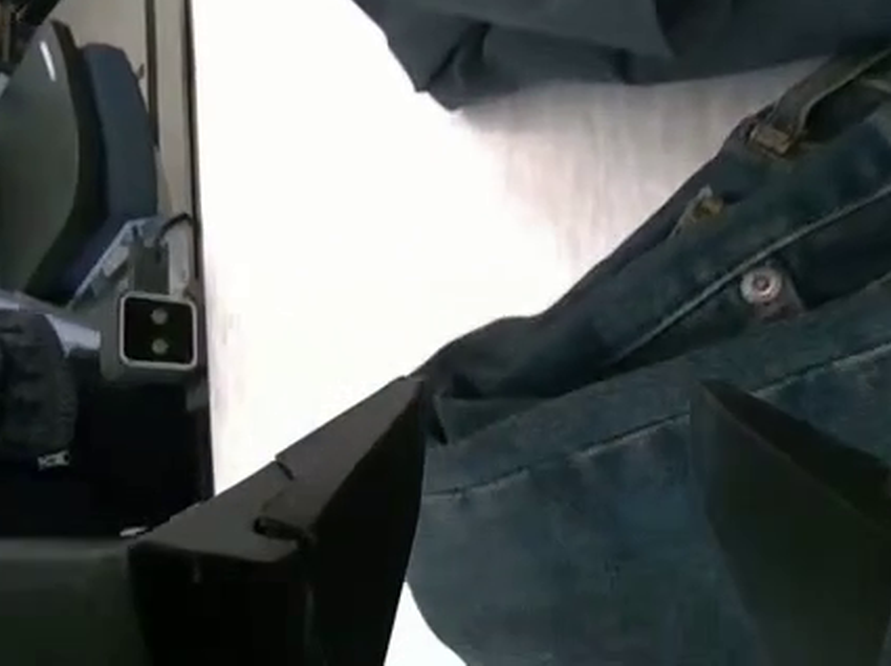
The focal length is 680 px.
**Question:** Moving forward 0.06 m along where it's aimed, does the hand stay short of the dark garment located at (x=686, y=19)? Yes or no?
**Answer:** Yes

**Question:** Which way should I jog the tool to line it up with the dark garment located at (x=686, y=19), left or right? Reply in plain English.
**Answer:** From the hand's current position, the dark garment located at (x=686, y=19) is to the right.

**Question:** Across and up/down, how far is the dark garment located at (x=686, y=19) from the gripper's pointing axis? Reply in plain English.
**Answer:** The in-plane displacement from the gripper axis to the dark garment located at (x=686, y=19) amounts to 0.050 m right and 0.061 m up.

